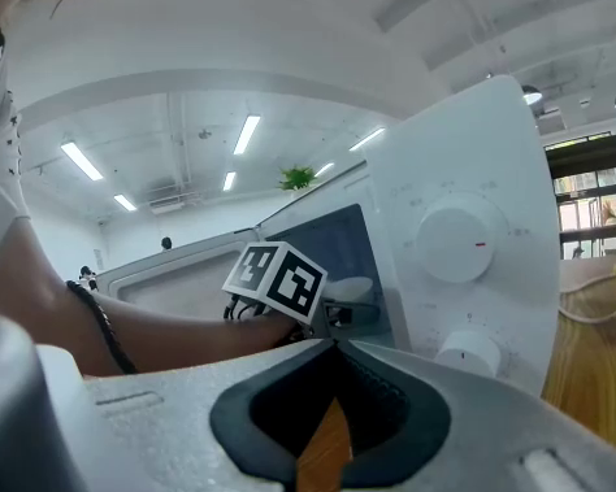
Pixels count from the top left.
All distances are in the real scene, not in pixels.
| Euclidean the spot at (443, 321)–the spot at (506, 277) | 0.050 m |
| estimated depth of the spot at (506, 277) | 0.064 m |
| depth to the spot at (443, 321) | 0.100 m |
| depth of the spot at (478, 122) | 0.058 m |
